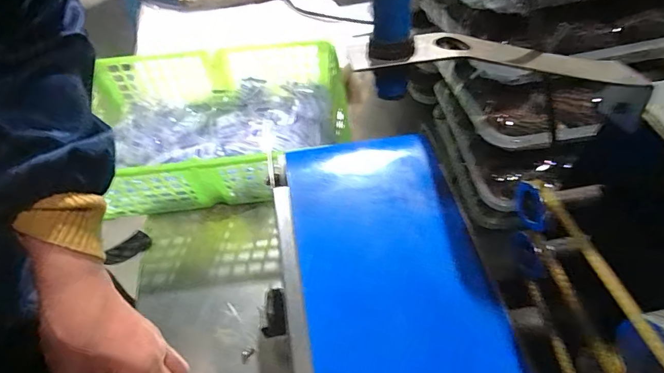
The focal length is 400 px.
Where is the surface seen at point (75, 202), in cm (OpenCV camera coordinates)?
(-18.2, 1.1, 29.1)

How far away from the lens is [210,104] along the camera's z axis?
605 mm

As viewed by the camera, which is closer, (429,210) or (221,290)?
(429,210)

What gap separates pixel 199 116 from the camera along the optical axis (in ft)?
1.869

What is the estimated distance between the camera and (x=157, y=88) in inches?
23.26

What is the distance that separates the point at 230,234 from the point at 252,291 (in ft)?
0.285

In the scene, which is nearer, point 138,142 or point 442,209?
point 442,209

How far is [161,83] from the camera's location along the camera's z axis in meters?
0.587

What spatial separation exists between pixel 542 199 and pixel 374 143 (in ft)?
0.587

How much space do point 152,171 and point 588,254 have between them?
0.397 m

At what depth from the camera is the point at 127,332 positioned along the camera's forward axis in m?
0.306

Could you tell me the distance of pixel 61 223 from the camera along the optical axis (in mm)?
286

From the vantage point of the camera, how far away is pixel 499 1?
1.013 feet

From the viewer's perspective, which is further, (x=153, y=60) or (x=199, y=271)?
(x=153, y=60)

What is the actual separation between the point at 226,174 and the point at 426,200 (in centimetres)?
24.0

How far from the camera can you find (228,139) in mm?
538

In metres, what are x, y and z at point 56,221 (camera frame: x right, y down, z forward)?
(-0.190, 0.024, 0.285)

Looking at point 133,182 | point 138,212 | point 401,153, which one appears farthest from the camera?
point 138,212

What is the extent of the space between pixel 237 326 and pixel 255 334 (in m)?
0.022

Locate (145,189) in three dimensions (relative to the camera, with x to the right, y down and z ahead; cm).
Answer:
(-21.3, 0.4, 46.8)

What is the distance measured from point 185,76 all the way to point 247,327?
1.197 ft

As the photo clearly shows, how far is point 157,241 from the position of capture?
0.497 m

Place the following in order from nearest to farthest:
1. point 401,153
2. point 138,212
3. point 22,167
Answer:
point 22,167
point 401,153
point 138,212
